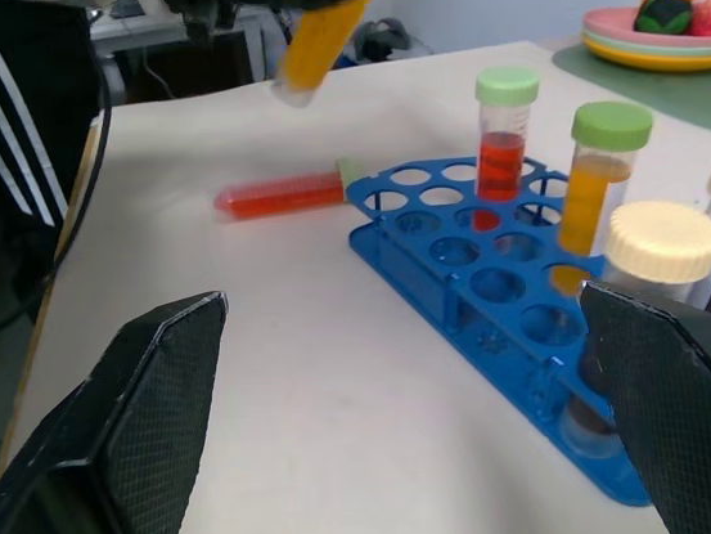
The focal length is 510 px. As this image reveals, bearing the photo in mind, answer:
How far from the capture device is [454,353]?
0.917ft

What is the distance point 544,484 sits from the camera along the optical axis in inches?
8.53

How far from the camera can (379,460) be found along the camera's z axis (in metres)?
0.231

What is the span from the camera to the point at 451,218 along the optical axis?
305 mm

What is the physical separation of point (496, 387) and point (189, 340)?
208 millimetres

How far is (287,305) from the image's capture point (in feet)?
1.048

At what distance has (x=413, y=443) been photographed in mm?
237

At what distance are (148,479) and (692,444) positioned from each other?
73 mm

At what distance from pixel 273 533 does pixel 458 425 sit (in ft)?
0.318

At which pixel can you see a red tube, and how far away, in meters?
[504, 144], 0.294 meters

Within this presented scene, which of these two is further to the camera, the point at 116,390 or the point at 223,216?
the point at 223,216

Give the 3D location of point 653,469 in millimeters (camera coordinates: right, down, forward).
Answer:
(46, 31, 77)

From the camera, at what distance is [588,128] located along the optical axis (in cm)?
23.2

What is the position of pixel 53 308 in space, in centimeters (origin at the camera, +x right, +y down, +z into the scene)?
(-20.1, 2.7, 33.5)

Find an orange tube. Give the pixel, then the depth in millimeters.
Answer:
(593, 174), 243 millimeters

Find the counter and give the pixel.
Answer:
[274,387]

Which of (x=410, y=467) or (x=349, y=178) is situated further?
(x=349, y=178)

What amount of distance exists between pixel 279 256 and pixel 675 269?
0.256 m

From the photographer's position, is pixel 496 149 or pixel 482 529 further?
pixel 496 149

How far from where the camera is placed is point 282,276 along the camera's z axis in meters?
0.342

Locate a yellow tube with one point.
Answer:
(320, 39)
